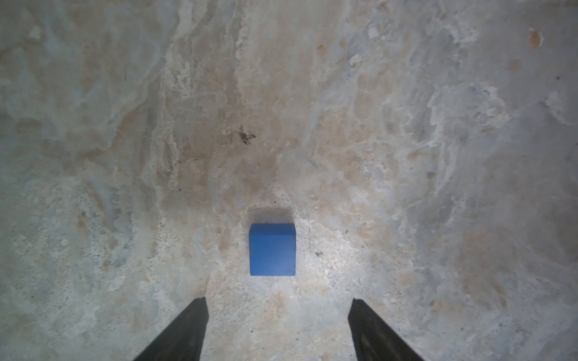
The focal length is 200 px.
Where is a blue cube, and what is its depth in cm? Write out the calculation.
Position in the image: (272, 250)
Opposite edges: (249, 249), (296, 249)
Span in the image = 296 - 249 = 47 px
True span: about 3.0 cm
Distance from the camera = focal length * true span / span in the image = 200 * 3.0 / 47 = 12.8 cm
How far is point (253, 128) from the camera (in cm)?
12.8
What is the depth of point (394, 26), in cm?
11.5
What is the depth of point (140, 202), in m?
0.138
